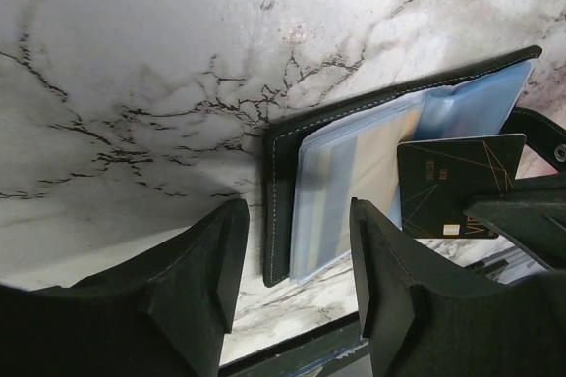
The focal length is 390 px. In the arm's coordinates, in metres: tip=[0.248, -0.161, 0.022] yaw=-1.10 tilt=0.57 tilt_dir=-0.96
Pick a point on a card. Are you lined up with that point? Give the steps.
Card: pixel (442, 173)
Spot straight below the gripper: (292, 202)
Offset right in the picture ≈ 0.076 m
Offset up in the picture ≈ -0.018 m, after correcting for the viewing angle (in raw pixels, the point is above the landing spot)
Picture right, in the arm's axes = (cos(yaw), sin(yaw)) = (cos(-1.10), sin(-1.10)) = (0.454, -0.891)
Picture up, in the arm's axes = (-sin(yaw), cos(yaw)) = (0.891, 0.454)
Move = offset right × picture right + offset up × picture up = 0.076 × (0.454, -0.891) + (-0.018) × (0.891, 0.454) = (0.018, -0.076) m
Goal = tip + move = (0.248, -0.161) + (0.018, -0.076) = (0.266, -0.237) m
Distance to move = √(0.018² + (-0.076)²) = 0.078 m
Lined up (within 0.02 m)? 0.078 ≥ 0.02, so no
